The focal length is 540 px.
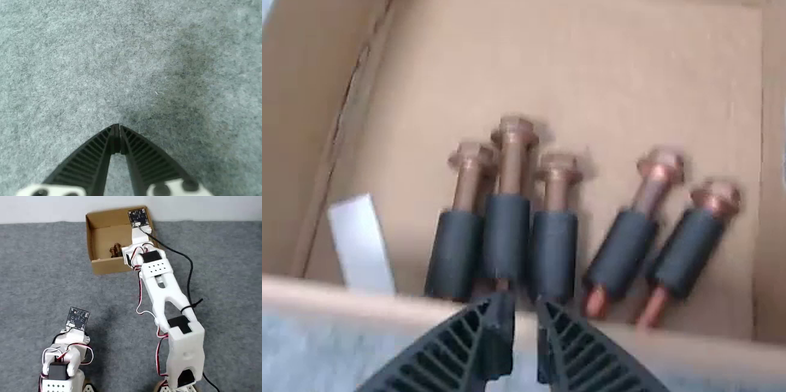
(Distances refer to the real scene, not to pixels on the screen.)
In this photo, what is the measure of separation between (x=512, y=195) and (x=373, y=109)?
0.09 m

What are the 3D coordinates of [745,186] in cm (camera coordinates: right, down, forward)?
(9.5, -0.4, 22.7)

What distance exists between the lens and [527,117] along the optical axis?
25.0cm

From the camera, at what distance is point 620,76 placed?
255 mm

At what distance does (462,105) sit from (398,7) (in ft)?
0.21

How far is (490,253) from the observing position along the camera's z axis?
0.21 m

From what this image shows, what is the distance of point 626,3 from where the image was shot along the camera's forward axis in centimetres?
27.0

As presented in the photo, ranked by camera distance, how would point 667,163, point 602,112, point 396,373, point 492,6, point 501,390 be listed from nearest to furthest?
point 396,373, point 501,390, point 667,163, point 602,112, point 492,6

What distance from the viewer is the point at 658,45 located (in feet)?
0.85

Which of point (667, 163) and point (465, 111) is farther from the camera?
point (465, 111)

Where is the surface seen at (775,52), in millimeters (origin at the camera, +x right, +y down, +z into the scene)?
(111, -63, 236)

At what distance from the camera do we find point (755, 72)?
249 mm

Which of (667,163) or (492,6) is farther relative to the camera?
(492,6)

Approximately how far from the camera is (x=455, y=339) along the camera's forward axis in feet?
0.37

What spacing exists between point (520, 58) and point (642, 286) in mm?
123

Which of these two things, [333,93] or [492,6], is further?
[492,6]

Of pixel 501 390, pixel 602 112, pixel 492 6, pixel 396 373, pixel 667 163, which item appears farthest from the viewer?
pixel 492 6

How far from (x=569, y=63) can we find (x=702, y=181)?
3.31 inches

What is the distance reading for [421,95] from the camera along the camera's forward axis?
257 mm

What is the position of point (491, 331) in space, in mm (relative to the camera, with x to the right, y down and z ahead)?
(-7, 29, 116)

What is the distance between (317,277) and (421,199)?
52 mm

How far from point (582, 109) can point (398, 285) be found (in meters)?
0.11

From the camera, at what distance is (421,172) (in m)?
0.24
